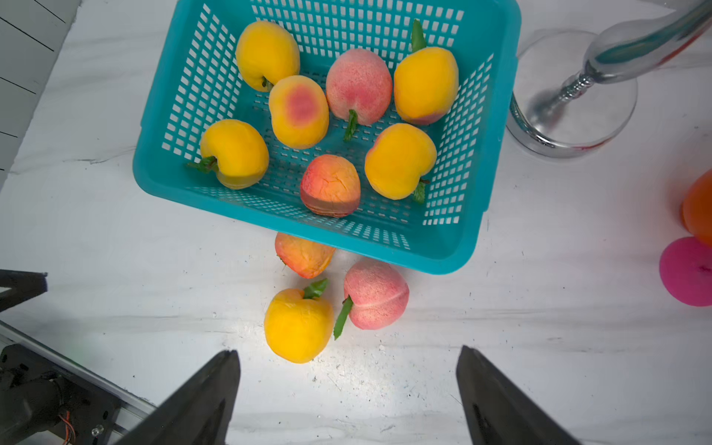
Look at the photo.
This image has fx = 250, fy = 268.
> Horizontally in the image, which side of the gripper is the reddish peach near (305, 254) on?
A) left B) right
A) left
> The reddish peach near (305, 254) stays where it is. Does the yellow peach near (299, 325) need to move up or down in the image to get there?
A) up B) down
A) up
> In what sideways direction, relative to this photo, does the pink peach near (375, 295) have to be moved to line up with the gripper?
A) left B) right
A) left
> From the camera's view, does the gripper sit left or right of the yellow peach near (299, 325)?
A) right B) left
A) right
